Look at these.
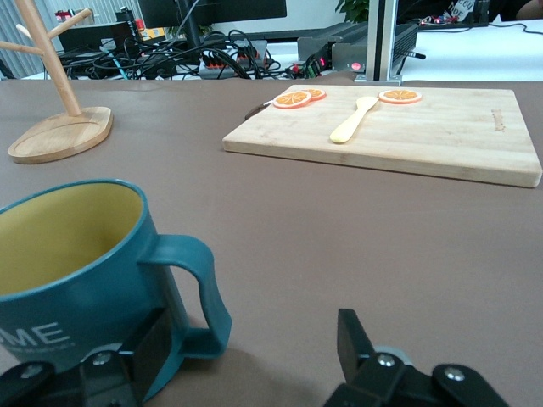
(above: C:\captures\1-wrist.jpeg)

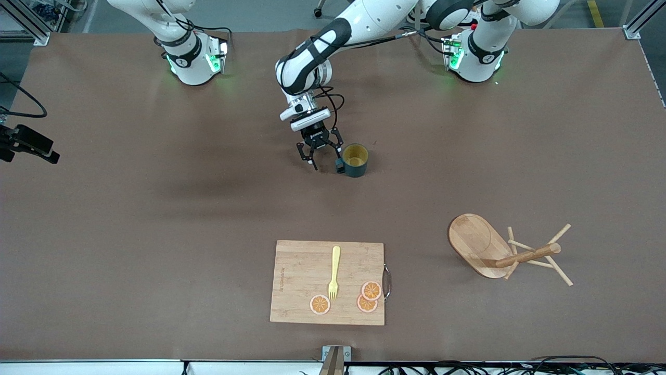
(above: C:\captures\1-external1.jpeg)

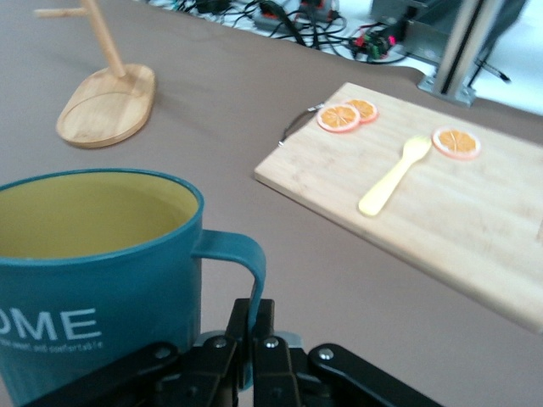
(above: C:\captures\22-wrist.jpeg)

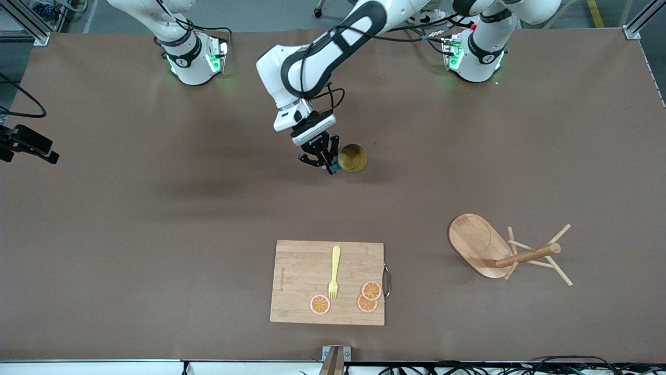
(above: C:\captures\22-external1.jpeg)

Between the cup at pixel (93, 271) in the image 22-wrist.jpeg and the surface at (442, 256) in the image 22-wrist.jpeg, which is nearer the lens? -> the cup at pixel (93, 271) in the image 22-wrist.jpeg
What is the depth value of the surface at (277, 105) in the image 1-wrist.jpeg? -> 48.1 cm
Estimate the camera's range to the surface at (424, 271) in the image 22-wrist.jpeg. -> 33.0 cm
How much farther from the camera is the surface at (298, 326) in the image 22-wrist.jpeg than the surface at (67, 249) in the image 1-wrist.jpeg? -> 11.8 cm
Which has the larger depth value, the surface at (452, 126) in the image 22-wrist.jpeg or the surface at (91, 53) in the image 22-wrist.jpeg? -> the surface at (91, 53) in the image 22-wrist.jpeg
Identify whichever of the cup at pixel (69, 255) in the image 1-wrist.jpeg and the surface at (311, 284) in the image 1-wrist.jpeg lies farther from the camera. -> the surface at (311, 284) in the image 1-wrist.jpeg
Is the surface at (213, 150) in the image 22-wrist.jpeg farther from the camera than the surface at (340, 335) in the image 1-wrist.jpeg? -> yes
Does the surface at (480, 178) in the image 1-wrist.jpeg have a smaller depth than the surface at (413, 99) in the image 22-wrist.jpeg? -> yes
